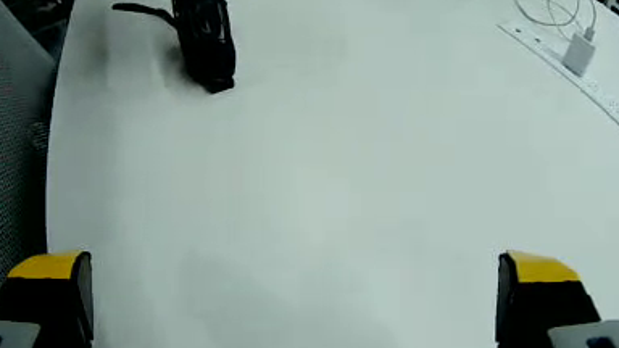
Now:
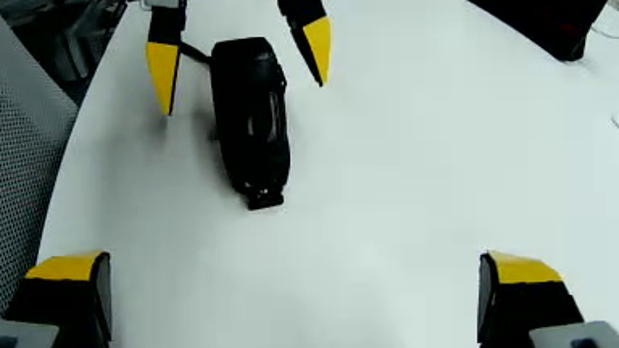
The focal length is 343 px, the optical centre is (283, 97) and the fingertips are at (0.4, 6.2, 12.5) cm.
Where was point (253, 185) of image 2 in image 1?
[209, 76]
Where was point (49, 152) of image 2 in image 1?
[35, 101]
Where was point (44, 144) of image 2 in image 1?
[31, 95]
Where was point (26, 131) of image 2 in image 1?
[14, 88]
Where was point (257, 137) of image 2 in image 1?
[211, 35]
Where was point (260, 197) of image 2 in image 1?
[216, 84]
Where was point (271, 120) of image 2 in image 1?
[220, 25]
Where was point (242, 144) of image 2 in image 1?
[204, 43]
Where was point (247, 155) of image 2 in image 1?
[208, 50]
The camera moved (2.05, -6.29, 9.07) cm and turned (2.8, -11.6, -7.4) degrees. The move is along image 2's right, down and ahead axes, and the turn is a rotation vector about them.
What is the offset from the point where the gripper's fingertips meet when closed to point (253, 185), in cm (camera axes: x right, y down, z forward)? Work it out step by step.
Same point in image 1: (209, 76)
Lens distortion: small
Without the rotation = (209, 76) rotated by (-2.8, 11.6, 7.4) degrees = (282, 88)
Shift in y = 88 - 185 = -97 px
Pixels from centre = 88 - 97 = -9 px
Depth = (focal length * move down - pixels from centre * move ahead) / shift = (343 * (-6.29) - (-9) * 9.07) / (-97) = (-2157.47 - (-81.63)) / (-97) = -2075.84 / (-97) = 21.4 cm
Right of the camera = (x - centre x) * depth / focal length = (253 - 283) * 21.4 / 343 = -1.9 cm
Down from the camera = (y - centre y) * depth / focal length = (185 - 97) * 21.4 / 343 = 5.5 cm
From the fingertips = (right, down, depth) - fingertips = (-1.9, 5.5, 21.4) - (0.4, 6.2, 12.5) = (-2.3, -0.7, 8.9) cm
If I closed now, would that point be between the fingertips? no
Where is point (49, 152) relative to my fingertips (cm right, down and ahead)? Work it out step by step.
Same point in image 1: (35, 101)
Lens distortion: large, but it mostly cancels out here
Without the rotation = (35, 101) rotated by (-2.8, 11.6, 7.4) degrees = (129, 92)
Shift in x = 129 - 49 = 80 px
Pixels from centre = 129 - 283 = -154 px
Depth = (focal length * move right - pixels from centre * move ahead) / shift = (343 * 2.05 - (-154) * 9.07) / 80 = (703.15 - (-1396.78)) / 80 = 2099.93 / 80 = 26.2 cm
Right of the camera: about -21.8 cm
Down from the camera: about 5.1 cm
From the fingertips = (right, down, depth) - fingertips = (-21.8, 5.1, 26.2) - (0.4, 6.2, 12.5) = (-22.2, -1.1, 13.7) cm
If I closed now, would that point be between the fingertips? no
